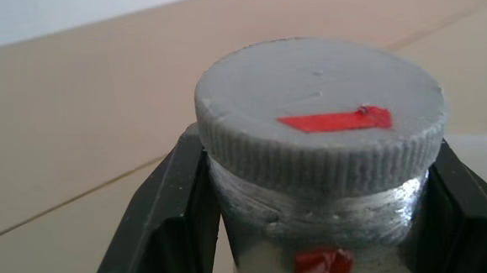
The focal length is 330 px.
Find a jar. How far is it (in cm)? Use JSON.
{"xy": [298, 191], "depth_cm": 5.5}
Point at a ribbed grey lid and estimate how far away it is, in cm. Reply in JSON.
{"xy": [266, 81], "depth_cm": 6.7}
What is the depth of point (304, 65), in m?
0.073
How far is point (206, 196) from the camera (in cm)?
6.8
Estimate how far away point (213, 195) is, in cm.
7.3
